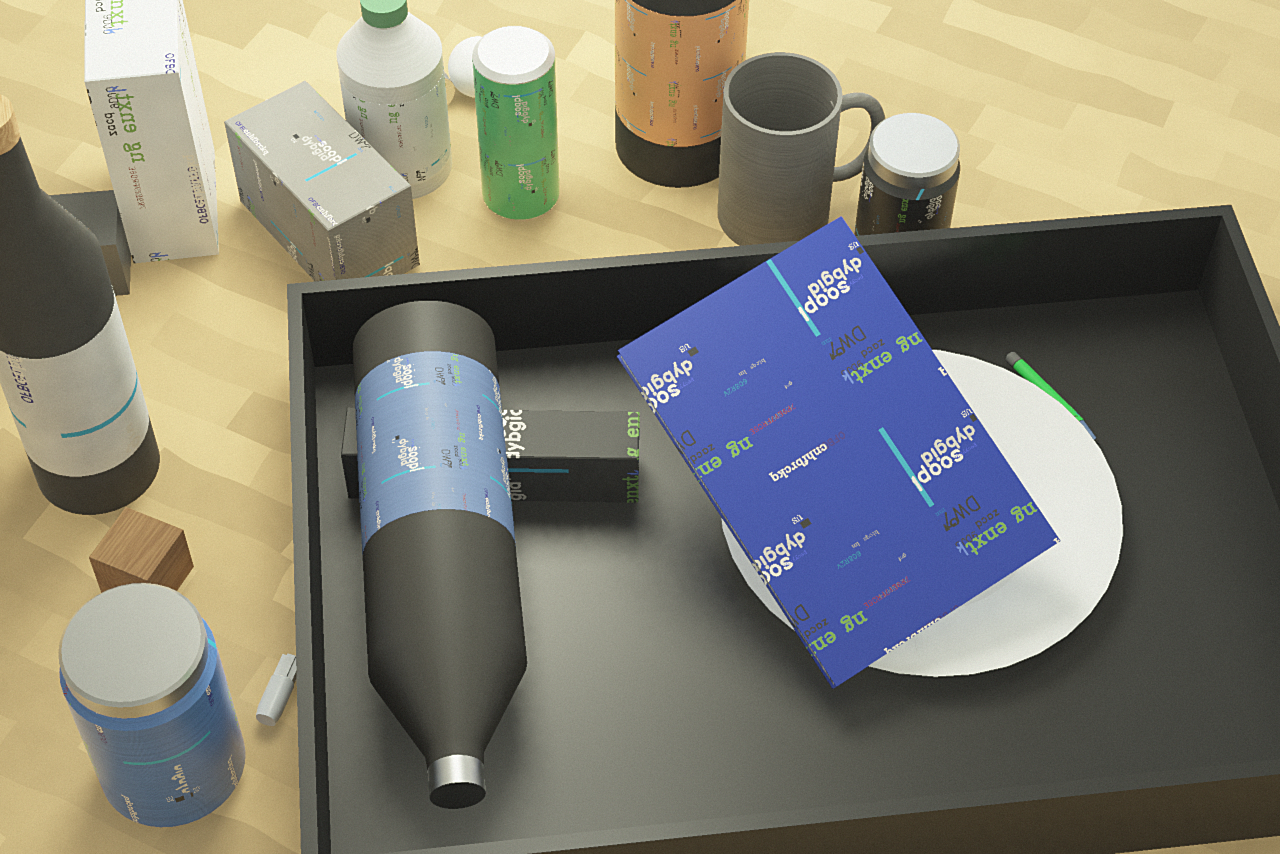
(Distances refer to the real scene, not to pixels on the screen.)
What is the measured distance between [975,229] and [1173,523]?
22.1cm

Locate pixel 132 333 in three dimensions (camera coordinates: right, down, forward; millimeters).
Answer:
(-330, -61, 1386)

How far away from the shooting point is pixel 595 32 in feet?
5.13

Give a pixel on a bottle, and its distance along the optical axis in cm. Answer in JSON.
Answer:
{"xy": [437, 536], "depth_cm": 118.0}

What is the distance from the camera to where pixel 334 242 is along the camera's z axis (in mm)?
1350

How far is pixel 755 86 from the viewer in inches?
55.28

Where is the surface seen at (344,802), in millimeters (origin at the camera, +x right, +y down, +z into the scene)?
(-163, 208, 1177)

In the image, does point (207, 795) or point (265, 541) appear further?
point (265, 541)

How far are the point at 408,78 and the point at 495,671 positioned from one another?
42.9 cm

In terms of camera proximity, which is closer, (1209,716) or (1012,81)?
(1209,716)

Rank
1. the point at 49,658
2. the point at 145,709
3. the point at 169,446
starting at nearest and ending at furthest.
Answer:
the point at 145,709 < the point at 49,658 < the point at 169,446

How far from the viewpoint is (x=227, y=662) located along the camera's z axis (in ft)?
4.05

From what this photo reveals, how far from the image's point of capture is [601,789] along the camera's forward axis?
118.3 centimetres

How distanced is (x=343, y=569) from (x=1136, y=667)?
46.9cm

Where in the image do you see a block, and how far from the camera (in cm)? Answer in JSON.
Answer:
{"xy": [141, 553], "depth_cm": 123.4}

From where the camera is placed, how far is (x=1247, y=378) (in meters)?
1.34

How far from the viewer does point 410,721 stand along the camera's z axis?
1.15m

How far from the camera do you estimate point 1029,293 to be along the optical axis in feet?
4.57

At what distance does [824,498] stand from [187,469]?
0.40 m
